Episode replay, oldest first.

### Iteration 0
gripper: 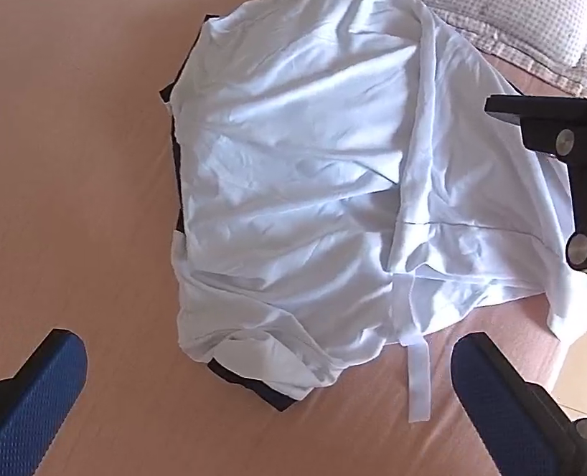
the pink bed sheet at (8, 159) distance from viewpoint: 452 mm
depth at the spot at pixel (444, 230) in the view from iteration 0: 300 mm
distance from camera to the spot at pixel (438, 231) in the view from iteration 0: 301 mm

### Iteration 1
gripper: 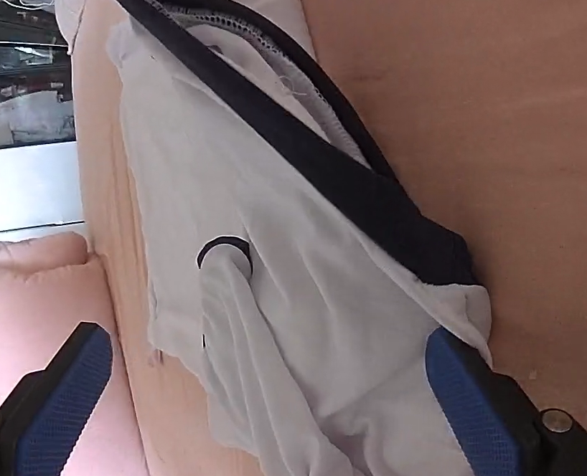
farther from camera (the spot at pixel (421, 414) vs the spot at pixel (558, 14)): the spot at pixel (421, 414)
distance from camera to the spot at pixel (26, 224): 1748 mm
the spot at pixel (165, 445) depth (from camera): 669 mm
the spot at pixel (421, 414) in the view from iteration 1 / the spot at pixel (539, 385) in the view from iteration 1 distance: 48 mm
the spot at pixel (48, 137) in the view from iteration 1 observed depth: 1857 mm
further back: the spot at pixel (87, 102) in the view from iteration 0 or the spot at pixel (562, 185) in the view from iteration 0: the spot at pixel (87, 102) in the view from iteration 0
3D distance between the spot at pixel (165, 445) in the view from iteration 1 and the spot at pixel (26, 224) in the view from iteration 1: 1524 mm
